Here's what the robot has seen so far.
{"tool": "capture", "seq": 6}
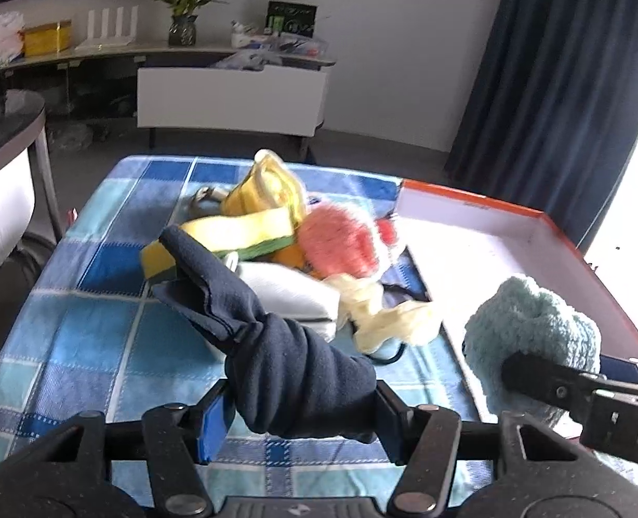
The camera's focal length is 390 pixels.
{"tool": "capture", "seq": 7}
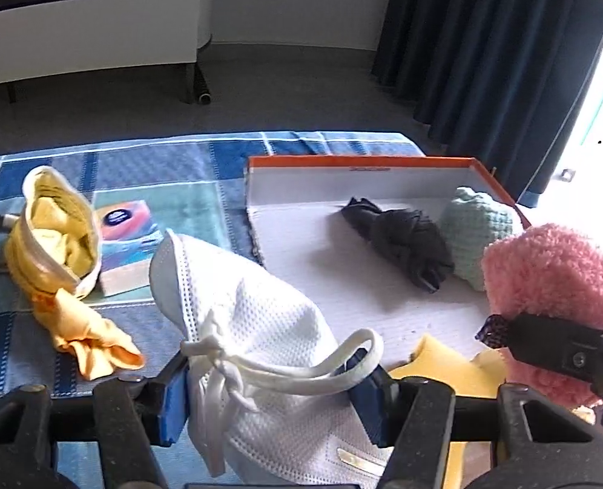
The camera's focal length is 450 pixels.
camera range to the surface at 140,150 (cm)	43.1
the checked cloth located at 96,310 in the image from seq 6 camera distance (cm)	26.4
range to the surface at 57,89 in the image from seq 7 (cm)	127.7
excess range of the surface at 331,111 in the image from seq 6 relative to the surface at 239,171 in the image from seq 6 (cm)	115.9
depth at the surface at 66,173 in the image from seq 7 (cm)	38.9
